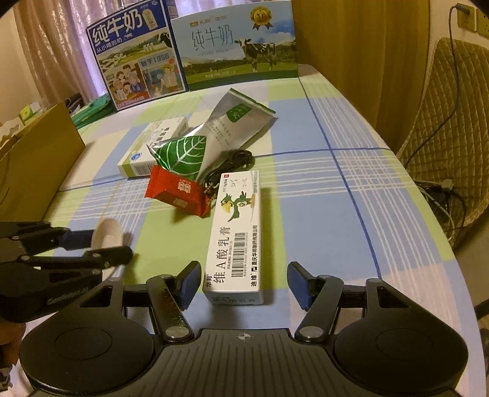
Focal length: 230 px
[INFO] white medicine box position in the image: column 145, row 144
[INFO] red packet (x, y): column 177, row 192
